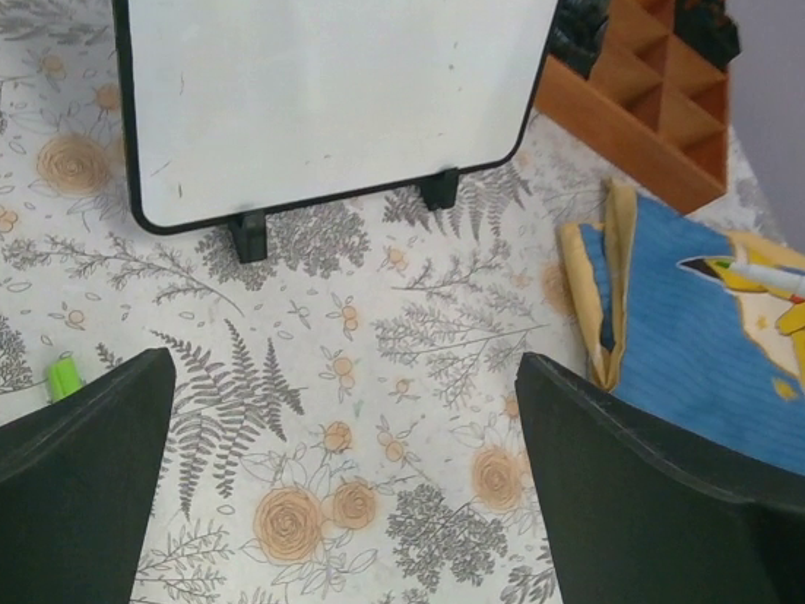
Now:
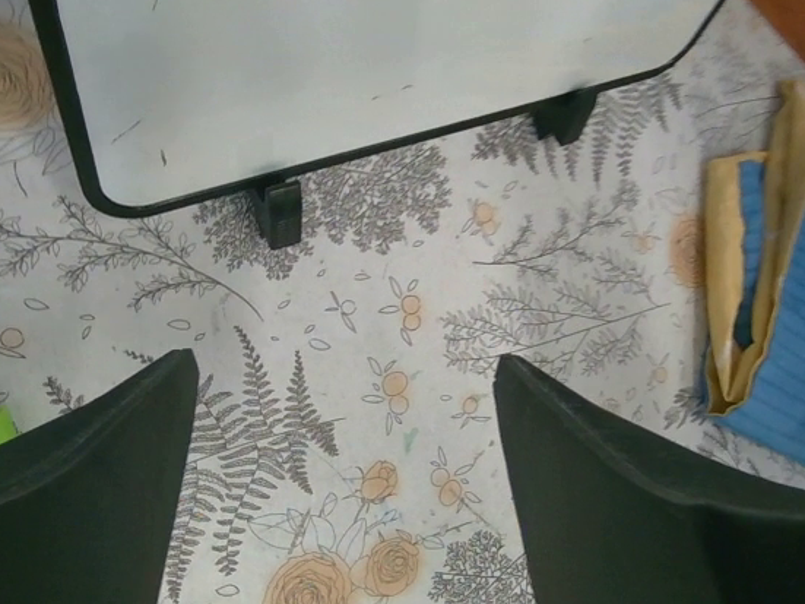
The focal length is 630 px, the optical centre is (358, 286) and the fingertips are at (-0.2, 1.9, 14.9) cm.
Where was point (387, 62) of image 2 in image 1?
[313, 138]
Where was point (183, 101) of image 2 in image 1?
[193, 152]
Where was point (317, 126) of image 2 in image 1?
[278, 179]
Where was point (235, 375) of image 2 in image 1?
[226, 351]
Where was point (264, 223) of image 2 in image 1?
[243, 251]
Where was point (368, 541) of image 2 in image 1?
[333, 483]
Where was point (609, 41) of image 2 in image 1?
[456, 137]
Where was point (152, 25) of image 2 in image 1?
[180, 103]
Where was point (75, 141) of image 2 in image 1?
[130, 172]
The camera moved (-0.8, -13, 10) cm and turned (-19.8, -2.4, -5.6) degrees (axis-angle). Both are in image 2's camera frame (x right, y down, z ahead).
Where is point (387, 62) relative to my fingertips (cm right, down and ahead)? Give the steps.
Same point in image 1: (313, 138)
Lens distortion: small
With the camera's turn undone = (313, 138) rotated by (19.8, 2.4, 5.6) degrees = (363, -126)
Shift in y = -126 - 62 = -188 px
Pixels from centre = -126 - 286 = -412 px
Depth = (focal length * move down - pixels from centre * move ahead) / shift = (630 * (-13) - (-412) * 10) / (-188) = (-8190 - (-4120)) / (-188) = -4070 / (-188) = 21.6 cm
Right of the camera = (x - centre x) * depth / focal length = (387 - 358) * 21.6 / 630 = 1.0 cm
Down from the camera = (y - centre y) * depth / focal length = (62 - 286) * 21.6 / 630 = -7.7 cm
Offset = (right, down, depth) - fingertips = (1.0, -7.7, 21.6) - (-0.2, 1.9, 14.9) = (1.2, -9.6, 6.7) cm
Between the fingers? no
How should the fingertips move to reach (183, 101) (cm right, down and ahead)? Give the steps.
Same point in image 1: (193, 152)
Lens distortion: small
With the camera's turn undone = (193, 152) rotated by (19.8, 2.4, 5.6) degrees = (225, -119)
Shift in y = -119 - 101 = -220 px
Pixels from centre = -119 - 286 = -405 px
Depth = (focal length * move down - pixels from centre * move ahead) / shift = (630 * (-13) - (-405) * 10) / (-220) = (-8190 - (-4050)) / (-220) = -4140 / (-220) = 18.8 cm
Right of the camera = (x - centre x) * depth / focal length = (183 - 358) * 18.8 / 630 = -5.2 cm
Down from the camera = (y - centre y) * depth / focal length = (101 - 286) * 18.8 / 630 = -5.5 cm
Offset = (right, down, depth) - fingertips = (-5.2, -5.5, 18.8) - (-0.2, 1.9, 14.9) = (-5.0, -7.4, 3.9) cm
Between the fingers? no
